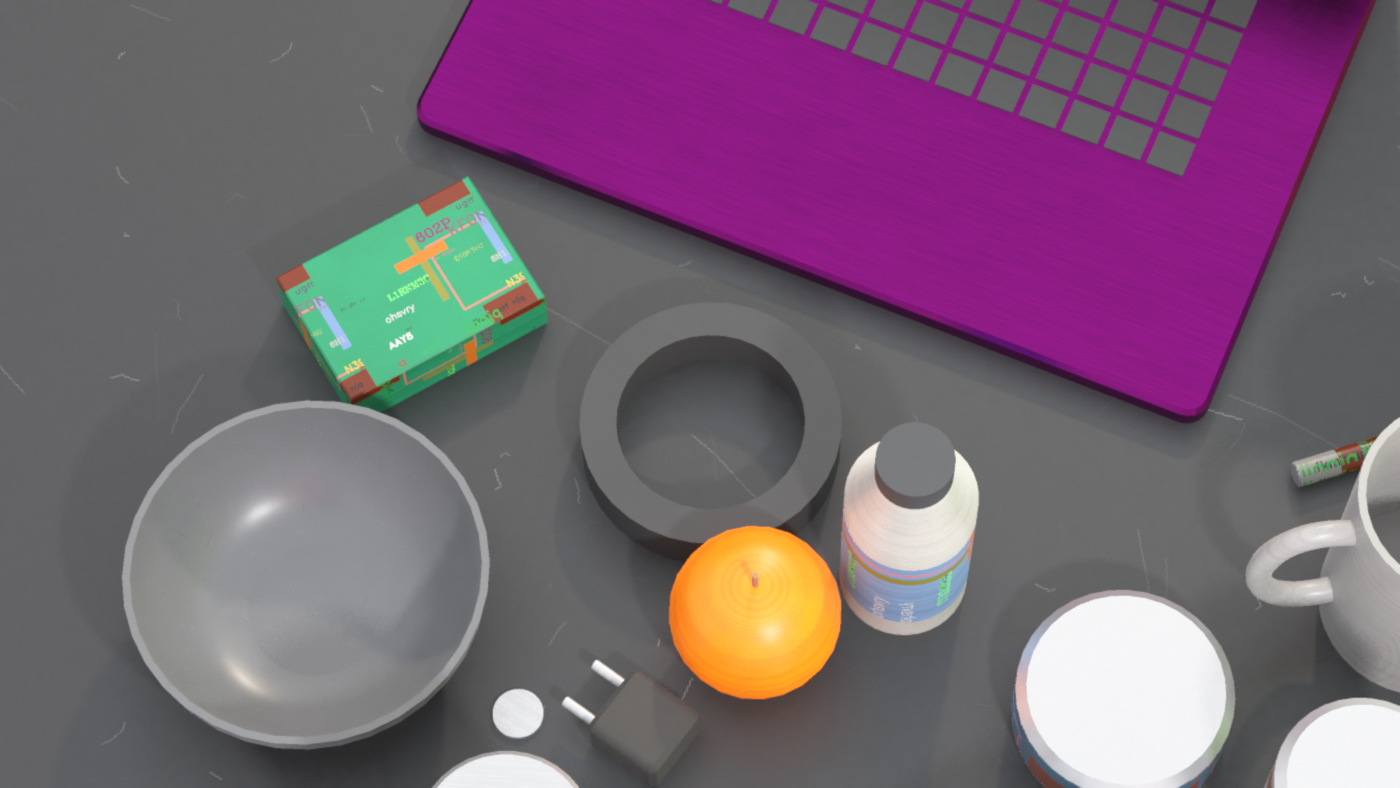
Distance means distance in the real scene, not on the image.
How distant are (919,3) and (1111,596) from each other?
0.941ft

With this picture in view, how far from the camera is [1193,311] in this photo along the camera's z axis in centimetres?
154.7

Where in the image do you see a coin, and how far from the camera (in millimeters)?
[518,713], 1491 millimeters

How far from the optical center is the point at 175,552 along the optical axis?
1499 millimetres

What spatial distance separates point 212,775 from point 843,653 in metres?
0.254

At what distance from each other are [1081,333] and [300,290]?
320mm

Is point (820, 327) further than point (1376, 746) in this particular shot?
Yes

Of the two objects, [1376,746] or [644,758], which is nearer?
[1376,746]

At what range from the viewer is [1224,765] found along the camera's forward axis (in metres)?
1.482

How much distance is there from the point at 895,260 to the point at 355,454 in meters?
0.237

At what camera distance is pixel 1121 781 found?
56.81 inches

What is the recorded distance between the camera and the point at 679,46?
159.8 centimetres

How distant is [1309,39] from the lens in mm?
1596

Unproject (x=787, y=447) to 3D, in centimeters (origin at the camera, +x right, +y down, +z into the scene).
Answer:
(3.6, 2.2, 153.8)

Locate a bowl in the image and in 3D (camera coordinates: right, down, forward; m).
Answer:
(306, 574), at (-0.158, 0.072, 1.513)

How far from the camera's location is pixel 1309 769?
1.353 metres

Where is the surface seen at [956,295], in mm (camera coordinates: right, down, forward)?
(105, -41, 1551)

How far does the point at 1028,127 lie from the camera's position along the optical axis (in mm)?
1581

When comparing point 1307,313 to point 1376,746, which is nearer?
point 1376,746
